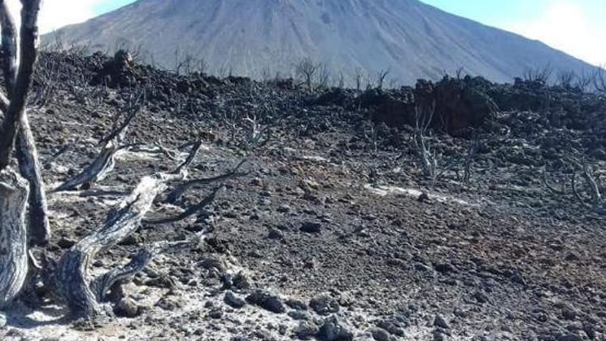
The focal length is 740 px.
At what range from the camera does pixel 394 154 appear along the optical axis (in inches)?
608

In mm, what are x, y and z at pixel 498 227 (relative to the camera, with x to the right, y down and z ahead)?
(2115, 617, 7950)

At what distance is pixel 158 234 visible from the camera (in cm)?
558

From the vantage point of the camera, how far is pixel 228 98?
75.1 feet

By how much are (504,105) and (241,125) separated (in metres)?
8.98

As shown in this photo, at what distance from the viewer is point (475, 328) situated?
4416 millimetres

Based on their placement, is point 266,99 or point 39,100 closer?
point 39,100

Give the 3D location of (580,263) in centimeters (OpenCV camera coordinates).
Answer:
(246, 82, 648)

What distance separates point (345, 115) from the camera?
2198 cm

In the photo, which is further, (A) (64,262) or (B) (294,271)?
(B) (294,271)

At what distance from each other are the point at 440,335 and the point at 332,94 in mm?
21338

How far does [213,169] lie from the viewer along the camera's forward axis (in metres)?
9.87

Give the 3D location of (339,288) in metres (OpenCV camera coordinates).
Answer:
(0.24, 0.78, 4.86)

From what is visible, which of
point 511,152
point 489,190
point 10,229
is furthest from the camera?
point 511,152

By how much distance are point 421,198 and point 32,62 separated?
262 inches

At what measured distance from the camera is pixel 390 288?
5.01 m

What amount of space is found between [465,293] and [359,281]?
29.8 inches

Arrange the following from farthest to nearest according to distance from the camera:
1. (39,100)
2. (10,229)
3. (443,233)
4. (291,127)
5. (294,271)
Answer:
(291,127) → (39,100) → (443,233) → (294,271) → (10,229)

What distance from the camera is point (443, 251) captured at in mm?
6268

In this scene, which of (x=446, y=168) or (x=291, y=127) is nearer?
(x=446, y=168)

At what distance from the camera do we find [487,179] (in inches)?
497

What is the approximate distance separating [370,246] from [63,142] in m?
5.38

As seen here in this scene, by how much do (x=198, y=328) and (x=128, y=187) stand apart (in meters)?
3.25
